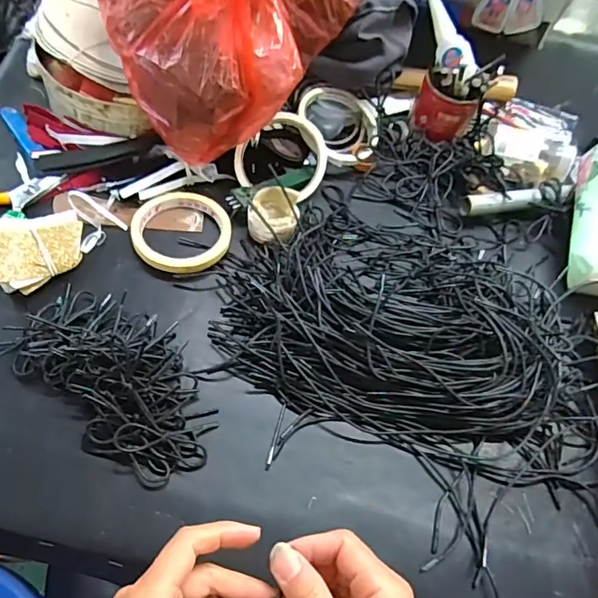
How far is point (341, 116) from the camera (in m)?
0.511
